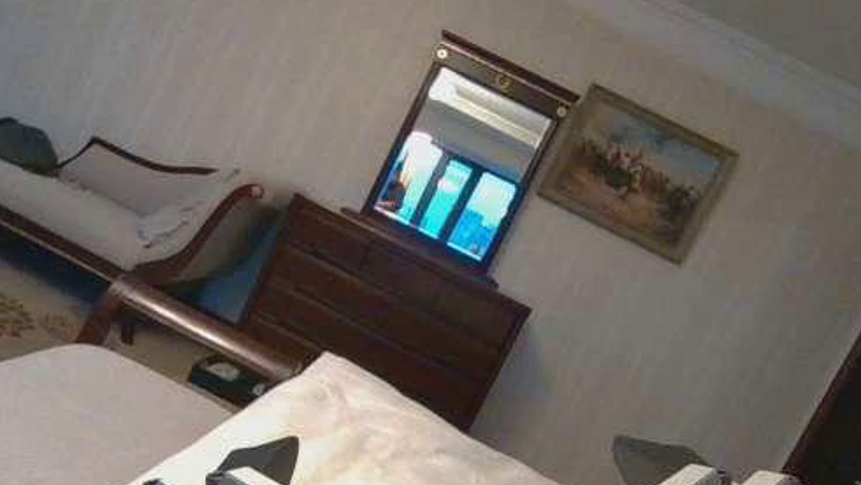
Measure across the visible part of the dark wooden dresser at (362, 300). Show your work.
True span ≈ 109.8 cm
Opposite edges: (270, 261), (502, 361)
Span in the image = sqrt((502 - 270)^2 + (361 - 261)^2) = 253 px
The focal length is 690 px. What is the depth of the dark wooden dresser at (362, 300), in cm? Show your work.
Distance from the camera = focal length * true span / span in the image = 690 * 109.8 / 253 = 299.5 cm
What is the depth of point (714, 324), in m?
3.395
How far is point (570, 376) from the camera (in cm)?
345.0
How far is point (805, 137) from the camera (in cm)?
330.4
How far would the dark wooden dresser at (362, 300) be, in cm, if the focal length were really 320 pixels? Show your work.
Distance from the camera = focal length * true span / span in the image = 320 * 109.8 / 253 = 138.9 cm
